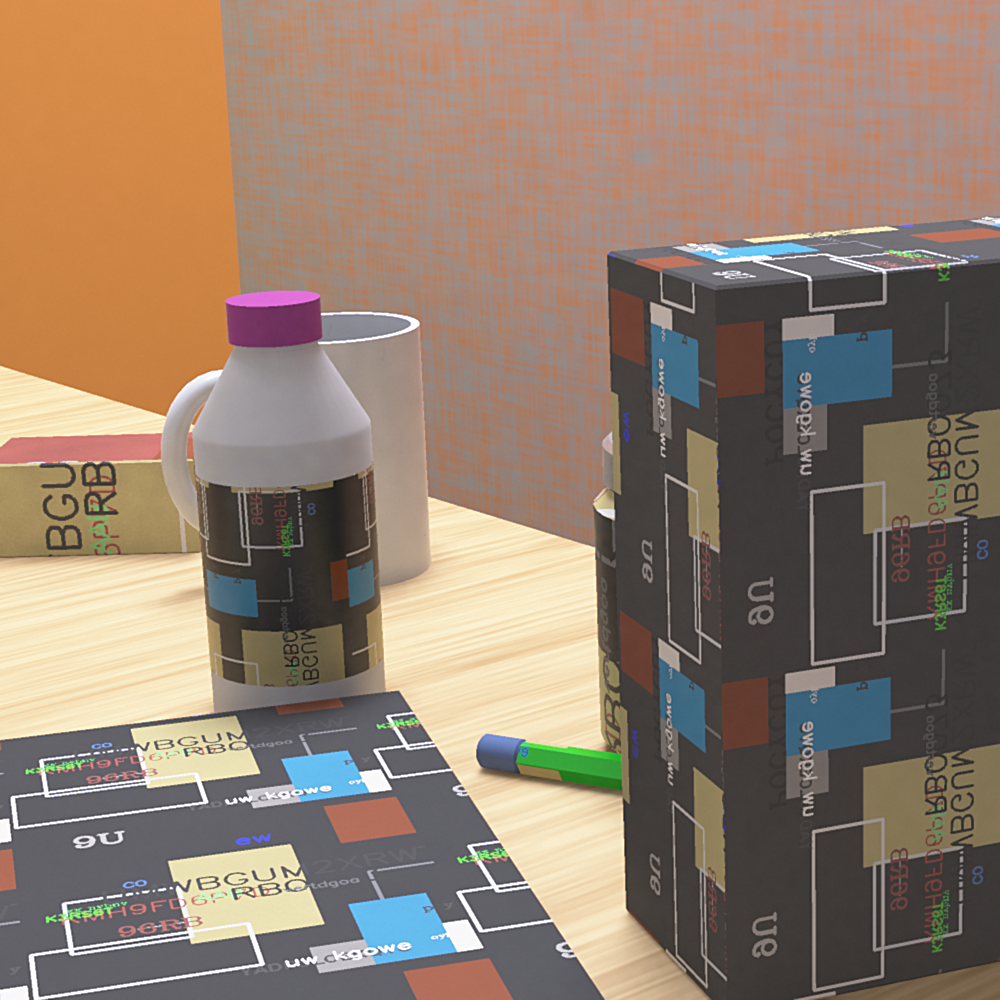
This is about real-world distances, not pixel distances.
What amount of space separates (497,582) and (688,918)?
1.122 ft

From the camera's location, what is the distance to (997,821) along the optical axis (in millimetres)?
514

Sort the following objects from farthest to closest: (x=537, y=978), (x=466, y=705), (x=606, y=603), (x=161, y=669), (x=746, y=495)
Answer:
1. (x=161, y=669)
2. (x=466, y=705)
3. (x=606, y=603)
4. (x=537, y=978)
5. (x=746, y=495)

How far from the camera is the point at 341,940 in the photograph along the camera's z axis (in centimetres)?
52.7

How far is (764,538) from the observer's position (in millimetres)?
477

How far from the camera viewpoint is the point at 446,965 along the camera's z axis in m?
0.512

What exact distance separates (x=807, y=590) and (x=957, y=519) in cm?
3.9

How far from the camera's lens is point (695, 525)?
485 millimetres

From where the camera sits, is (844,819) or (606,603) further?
(606,603)

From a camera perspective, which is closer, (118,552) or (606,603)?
(606,603)

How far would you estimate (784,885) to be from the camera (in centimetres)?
49.9

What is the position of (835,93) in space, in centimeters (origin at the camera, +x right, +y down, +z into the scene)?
(15.6, -18.9, 101.4)

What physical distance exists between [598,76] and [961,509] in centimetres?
69.7

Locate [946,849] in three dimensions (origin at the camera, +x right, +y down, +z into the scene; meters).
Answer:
(0.104, 0.082, 0.511)

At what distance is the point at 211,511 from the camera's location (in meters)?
0.691

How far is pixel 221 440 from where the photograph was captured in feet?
2.233

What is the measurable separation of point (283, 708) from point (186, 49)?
2504 millimetres
